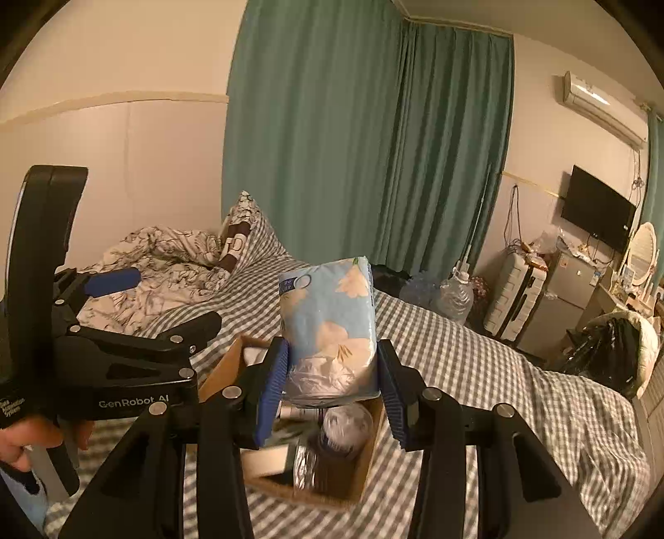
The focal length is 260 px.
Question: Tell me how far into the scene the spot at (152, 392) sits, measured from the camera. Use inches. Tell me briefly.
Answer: 3.4 inches.

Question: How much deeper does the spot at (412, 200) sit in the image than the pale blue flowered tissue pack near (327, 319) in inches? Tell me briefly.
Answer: It's 76.2 inches deeper.

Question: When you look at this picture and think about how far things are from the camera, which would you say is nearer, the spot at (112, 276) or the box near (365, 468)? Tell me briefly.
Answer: I'd say the spot at (112, 276).

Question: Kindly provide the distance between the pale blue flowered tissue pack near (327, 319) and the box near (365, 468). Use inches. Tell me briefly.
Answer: It comes to 8.4 inches.

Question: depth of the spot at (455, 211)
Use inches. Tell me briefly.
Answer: Somewhere near 76.1 inches.

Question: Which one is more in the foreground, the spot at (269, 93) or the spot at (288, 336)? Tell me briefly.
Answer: The nearer one is the spot at (288, 336).

